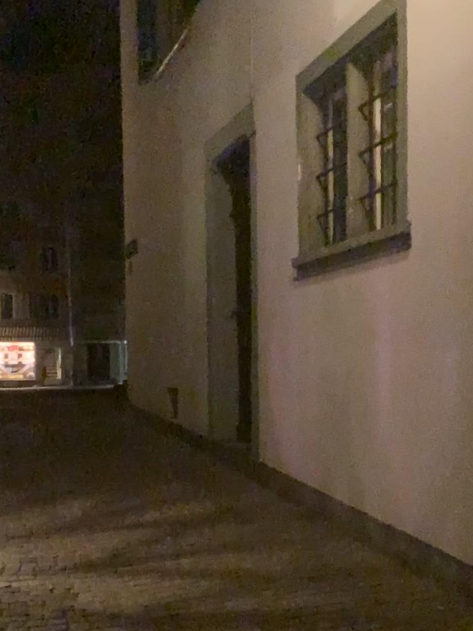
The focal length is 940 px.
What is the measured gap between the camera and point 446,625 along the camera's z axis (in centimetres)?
406

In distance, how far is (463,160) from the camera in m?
4.58

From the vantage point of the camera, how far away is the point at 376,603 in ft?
14.5

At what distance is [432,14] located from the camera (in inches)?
194
